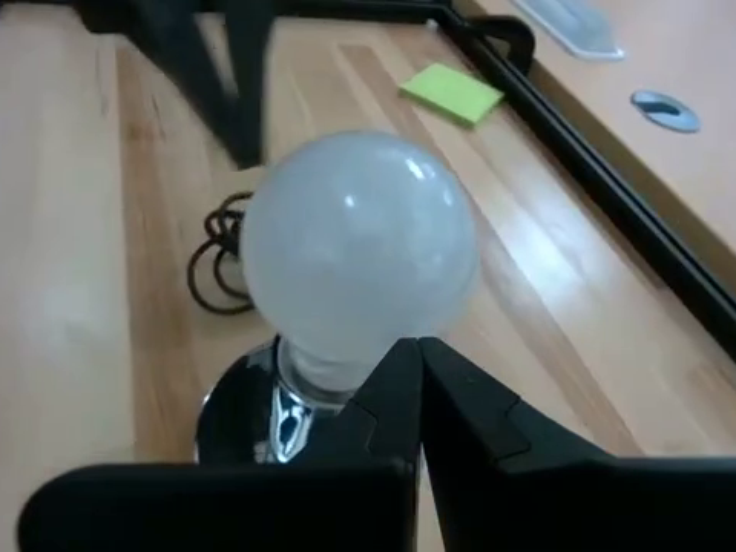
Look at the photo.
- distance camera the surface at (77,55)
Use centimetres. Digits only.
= 38.8
